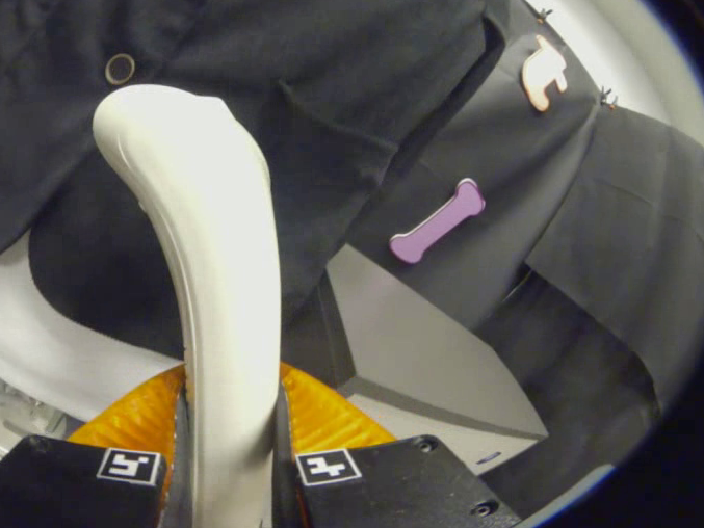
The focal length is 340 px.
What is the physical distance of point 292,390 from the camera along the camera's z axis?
0.117m

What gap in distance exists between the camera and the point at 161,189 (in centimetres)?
9.3

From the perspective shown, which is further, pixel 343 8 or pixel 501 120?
pixel 501 120

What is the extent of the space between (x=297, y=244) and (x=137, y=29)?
0.192 meters

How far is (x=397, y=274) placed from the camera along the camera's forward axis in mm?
902

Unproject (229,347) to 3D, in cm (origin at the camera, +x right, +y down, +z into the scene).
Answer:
(-3.8, 3.2, 10.4)

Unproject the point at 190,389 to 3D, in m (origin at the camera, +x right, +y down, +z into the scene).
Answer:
(-0.052, 0.052, 0.101)

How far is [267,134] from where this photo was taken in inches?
7.18

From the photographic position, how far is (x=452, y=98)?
0.770 feet

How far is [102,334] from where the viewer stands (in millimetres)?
197

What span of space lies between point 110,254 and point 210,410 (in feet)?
0.483

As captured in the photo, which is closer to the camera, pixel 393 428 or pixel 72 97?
pixel 72 97

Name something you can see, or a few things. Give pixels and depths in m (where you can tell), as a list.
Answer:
- black button-up jacket (291,29): 0.161 m
- round button (120,69): 0.131 m
- white garment steamer (202,227): 0.100 m
- black cloth wall (603,206)
- grey box (426,351): 0.335 m

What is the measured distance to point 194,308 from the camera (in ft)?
0.337

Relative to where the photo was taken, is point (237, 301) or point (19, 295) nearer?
point (237, 301)

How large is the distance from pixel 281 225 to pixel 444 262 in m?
0.768

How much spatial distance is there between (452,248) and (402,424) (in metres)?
0.730

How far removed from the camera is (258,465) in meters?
0.096
